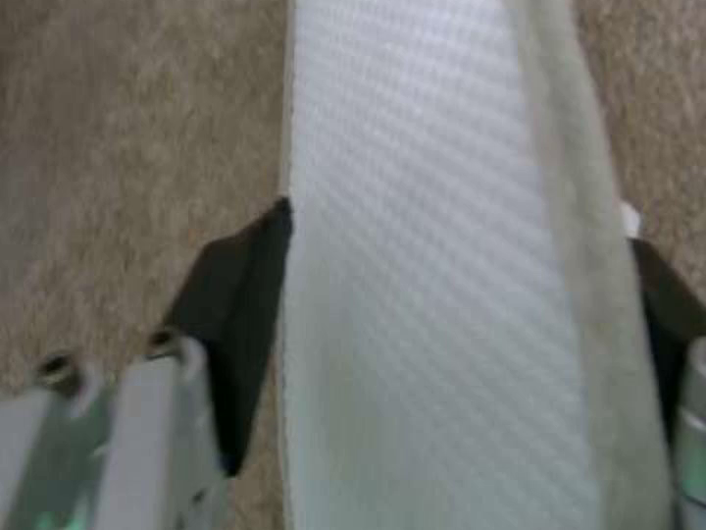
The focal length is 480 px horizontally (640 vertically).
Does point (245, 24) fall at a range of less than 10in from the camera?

Yes.

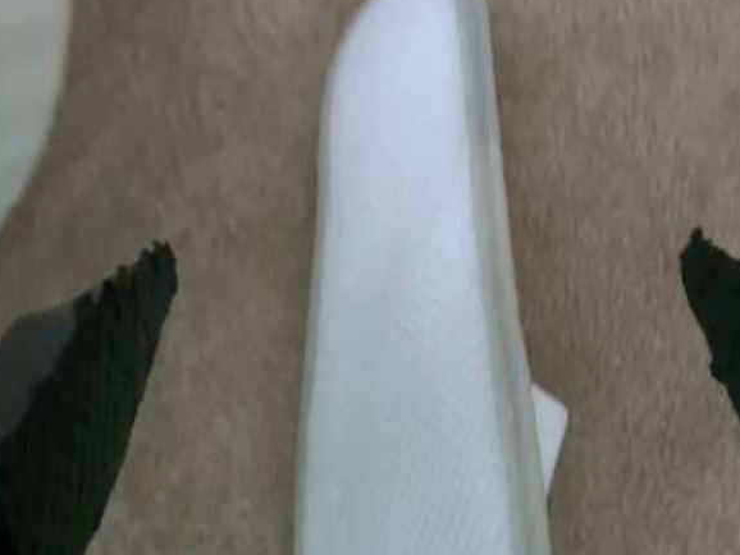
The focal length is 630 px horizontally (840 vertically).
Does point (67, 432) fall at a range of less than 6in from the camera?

Yes.

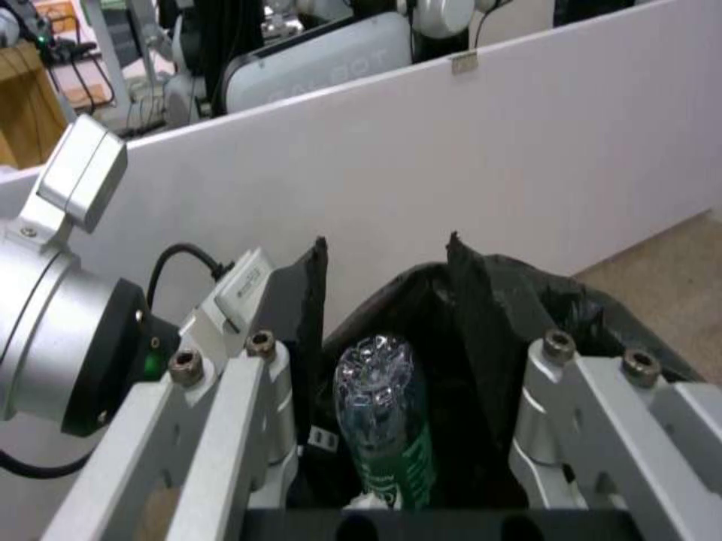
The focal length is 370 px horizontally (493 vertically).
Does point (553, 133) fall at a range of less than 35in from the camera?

Yes.

